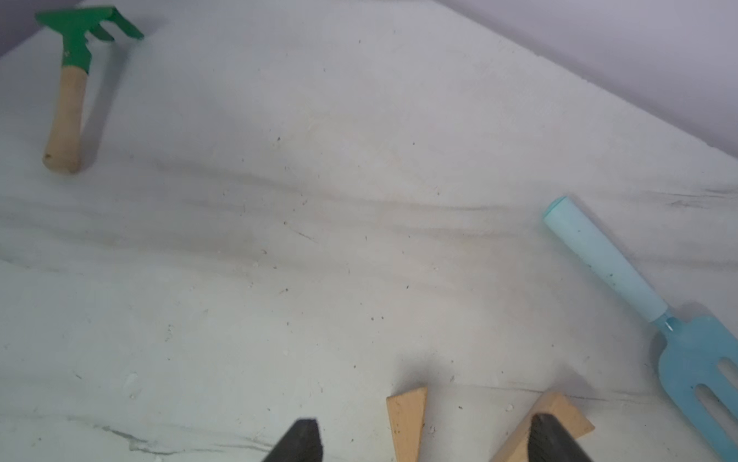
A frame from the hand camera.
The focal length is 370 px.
Question: Depth of the light-blue toy rake at x=699, y=354 from the viewer? Roughly is fine.
Answer: The light-blue toy rake at x=699, y=354 sits about 23 cm away.

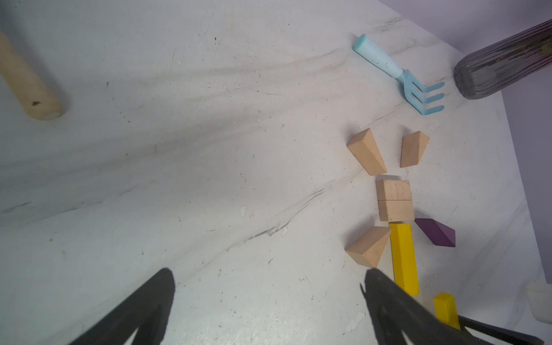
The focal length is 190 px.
Question: Depth of the surface at x=353, y=309 from the viewer? Roughly is fine.
Answer: The surface at x=353, y=309 sits about 25 cm away.

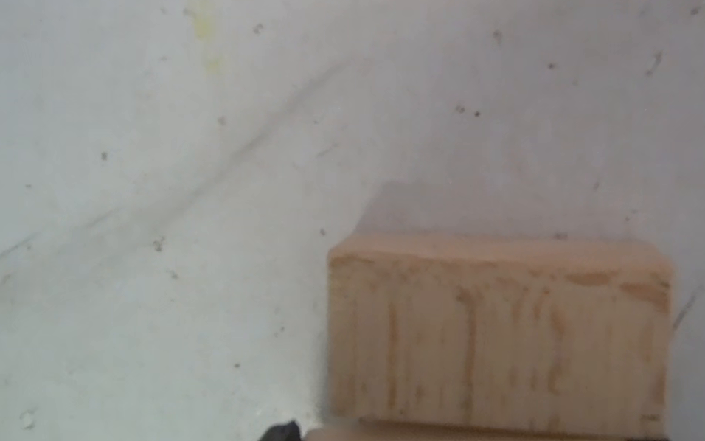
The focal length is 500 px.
Question: Depth of the surface at x=397, y=321 from the viewer? Roughly is fine.
Answer: The surface at x=397, y=321 sits about 9 cm away.

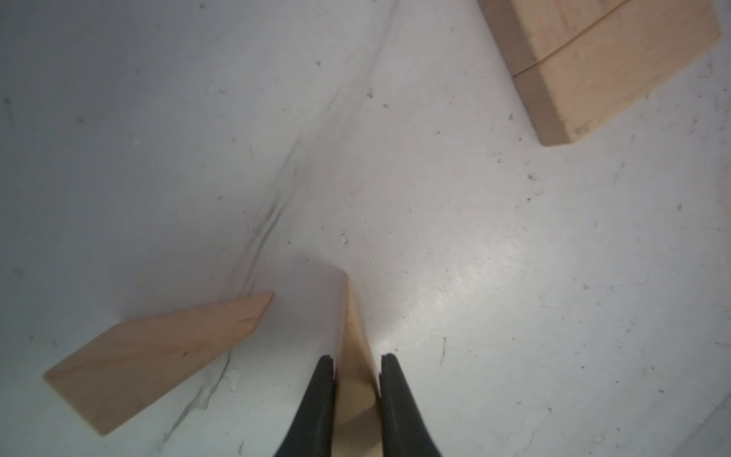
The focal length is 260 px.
Question: Depth of the surface at x=489, y=103 from the viewer? Roughly is fine.
Answer: The surface at x=489, y=103 sits about 10 cm away.

